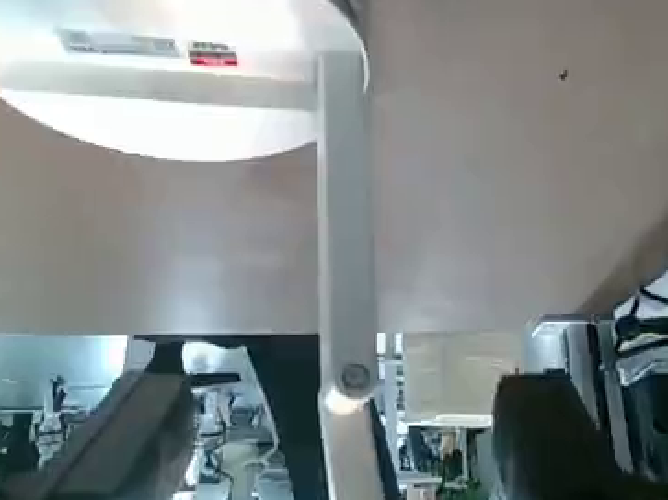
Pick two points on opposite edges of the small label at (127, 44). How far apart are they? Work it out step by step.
Actual size: about 3.2 cm
Edge pixels: (61, 40), (176, 48)
Apparent size = sqrt((176 - 61)^2 + (48 - 40)^2) = 115 px
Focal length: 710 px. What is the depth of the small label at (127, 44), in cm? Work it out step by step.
Depth = focal length * actual size / apparent size = 710 * 3.2 / 115 = 19.8 cm
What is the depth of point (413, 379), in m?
2.265
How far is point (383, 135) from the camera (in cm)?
32.4
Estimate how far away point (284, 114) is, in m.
0.235
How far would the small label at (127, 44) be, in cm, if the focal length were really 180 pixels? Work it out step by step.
Depth = focal length * actual size / apparent size = 180 * 3.2 / 115 = 5.0 cm
